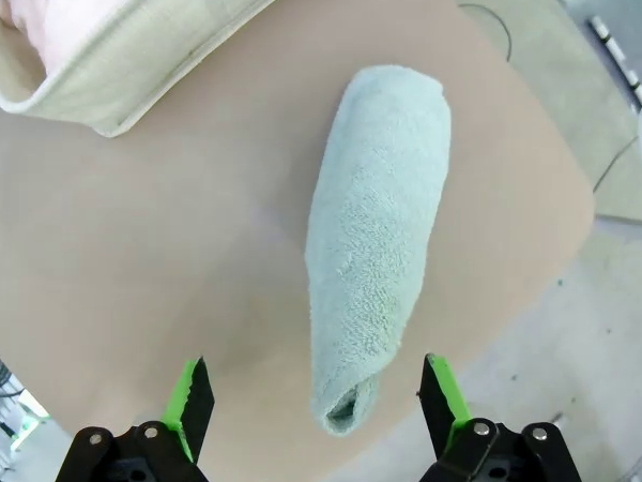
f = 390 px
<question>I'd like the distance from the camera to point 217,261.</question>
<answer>Looks like 31.8 cm.</answer>
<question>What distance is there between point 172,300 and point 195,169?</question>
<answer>11.5 cm</answer>
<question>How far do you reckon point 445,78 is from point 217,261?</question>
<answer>Roughly 25.2 cm.</answer>
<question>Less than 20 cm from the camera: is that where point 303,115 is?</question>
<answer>No</answer>
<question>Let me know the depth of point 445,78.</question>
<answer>30.7 cm, roughly.</answer>
